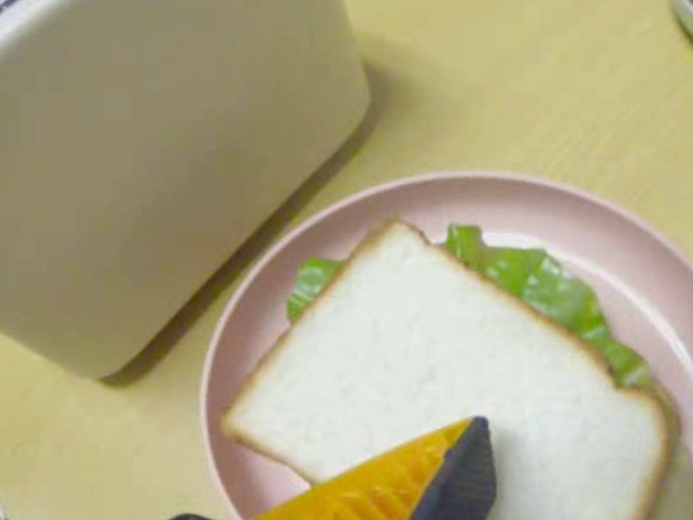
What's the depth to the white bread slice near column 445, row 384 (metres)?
Around 0.183 m.
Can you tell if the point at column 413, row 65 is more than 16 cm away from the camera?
yep
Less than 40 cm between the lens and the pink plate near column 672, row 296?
yep
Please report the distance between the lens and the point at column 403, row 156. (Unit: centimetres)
About 29.1 cm.
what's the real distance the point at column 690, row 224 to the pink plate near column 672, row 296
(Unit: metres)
Somewhere around 0.065 m.
